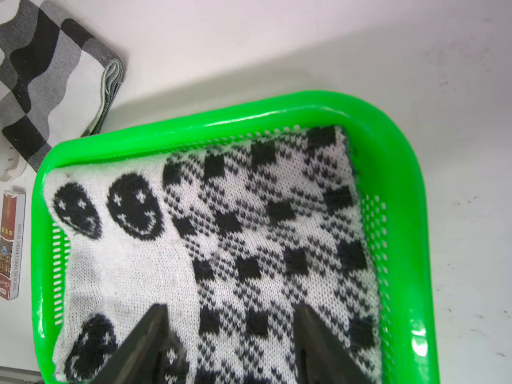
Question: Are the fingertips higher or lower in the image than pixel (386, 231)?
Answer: Lower.

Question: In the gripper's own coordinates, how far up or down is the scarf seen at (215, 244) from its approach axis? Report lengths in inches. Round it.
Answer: Down by 2 inches.

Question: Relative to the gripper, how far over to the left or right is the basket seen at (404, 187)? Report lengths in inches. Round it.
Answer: Right by 4 inches.

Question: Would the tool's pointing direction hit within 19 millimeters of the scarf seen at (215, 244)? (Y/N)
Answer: N.

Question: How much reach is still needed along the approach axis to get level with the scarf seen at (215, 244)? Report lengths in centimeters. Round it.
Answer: 9 centimeters.

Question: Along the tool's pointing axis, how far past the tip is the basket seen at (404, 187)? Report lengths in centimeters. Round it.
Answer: 6 centimeters.

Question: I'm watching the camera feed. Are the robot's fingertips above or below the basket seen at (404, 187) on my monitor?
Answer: Below.

